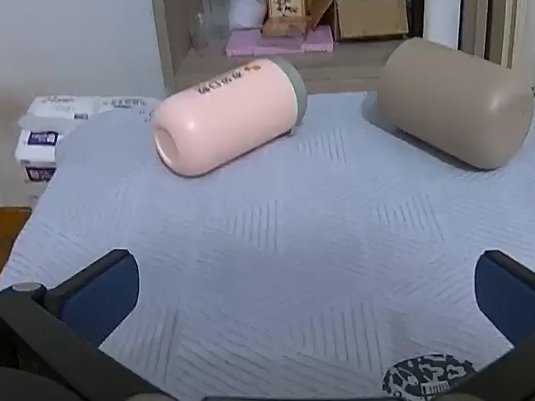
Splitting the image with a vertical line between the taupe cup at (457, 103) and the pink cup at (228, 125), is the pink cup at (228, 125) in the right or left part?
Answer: left
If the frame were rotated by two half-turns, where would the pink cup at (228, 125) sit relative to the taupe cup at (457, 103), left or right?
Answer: left
